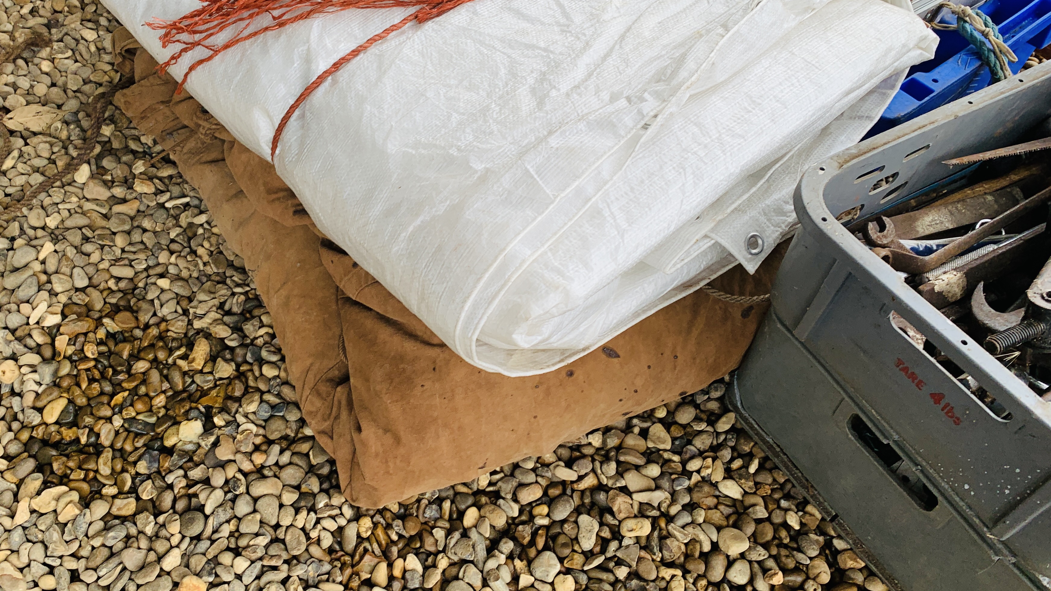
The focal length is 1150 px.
the brown canvas tarp at pixel (397, 355) to the crate handle slot at pixel (893, 463) dist: 457 mm.
